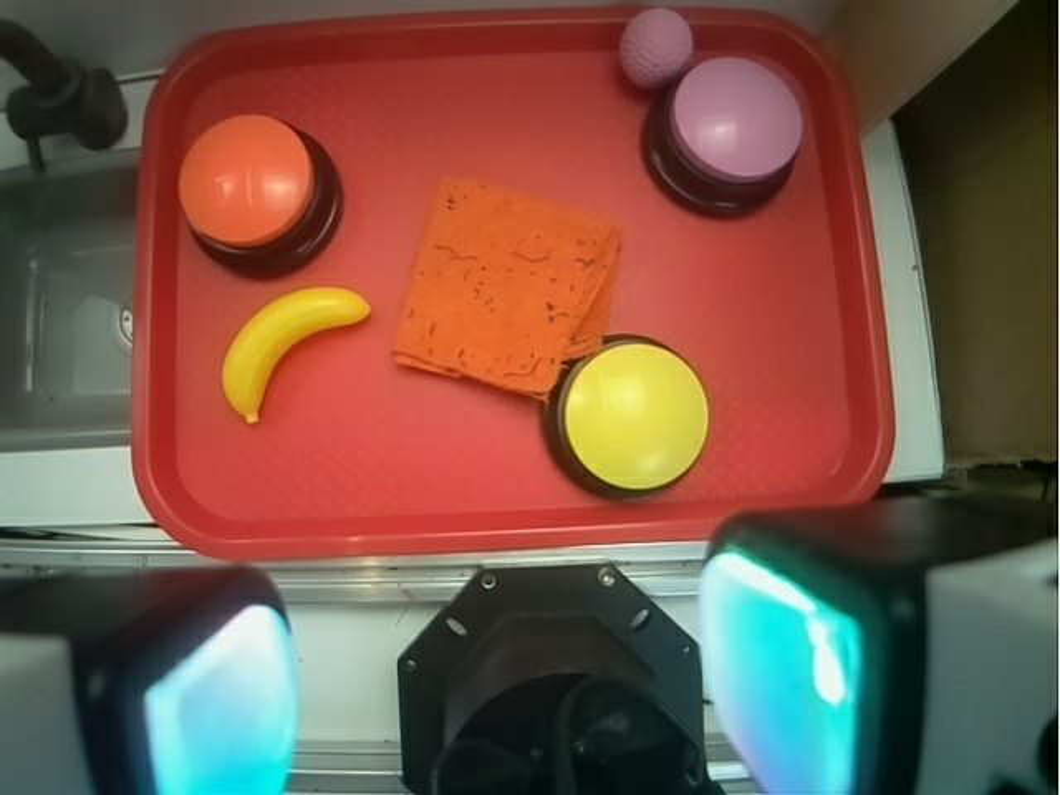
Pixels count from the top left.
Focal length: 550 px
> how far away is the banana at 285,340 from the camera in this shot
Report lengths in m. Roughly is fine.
0.29m
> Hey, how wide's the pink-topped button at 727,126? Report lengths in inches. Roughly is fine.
3in
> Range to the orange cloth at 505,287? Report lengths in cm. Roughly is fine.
29cm
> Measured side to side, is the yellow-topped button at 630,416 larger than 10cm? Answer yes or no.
no
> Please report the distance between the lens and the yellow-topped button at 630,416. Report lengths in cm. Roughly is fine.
27cm
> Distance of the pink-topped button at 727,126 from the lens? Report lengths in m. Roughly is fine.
0.27m
